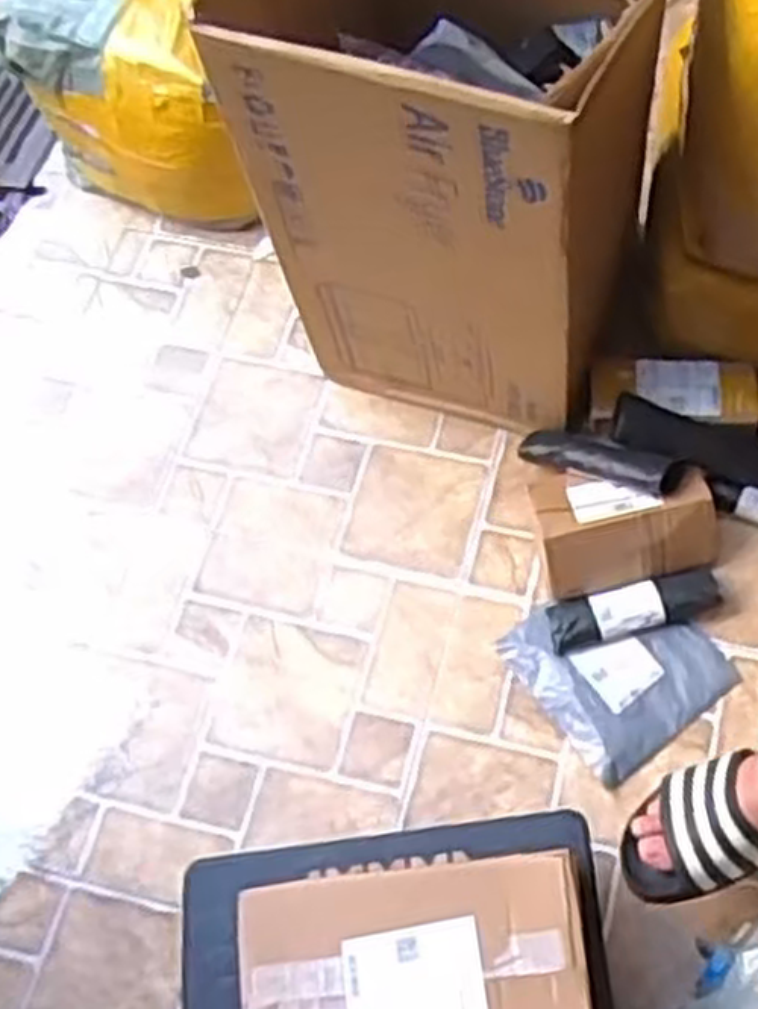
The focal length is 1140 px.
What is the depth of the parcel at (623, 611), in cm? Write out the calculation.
Edge pixels: (548, 632), (721, 588)
Physical size: about 20.6 cm
Apparent size = sqrt((721 - 548)^2 + (632 - 588)^2) = 179 px
Depth = focal length * physical size / apparent size = 1140 * 20.6 / 179 = 131.2 cm
